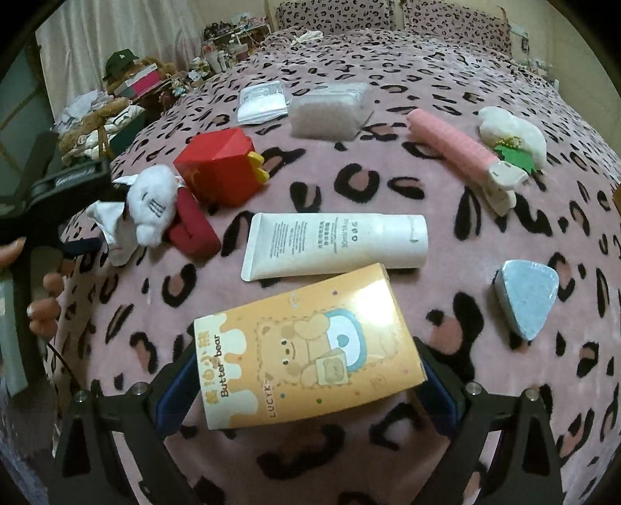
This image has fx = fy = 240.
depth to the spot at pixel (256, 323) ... 8.1 centimeters
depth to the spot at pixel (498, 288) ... 9.5 centimeters
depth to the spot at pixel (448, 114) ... 17.8 centimeters
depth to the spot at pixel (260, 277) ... 13.6 centimeters
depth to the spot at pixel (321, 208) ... 15.1 centimeters
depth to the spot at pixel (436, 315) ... 10.4 centimeters
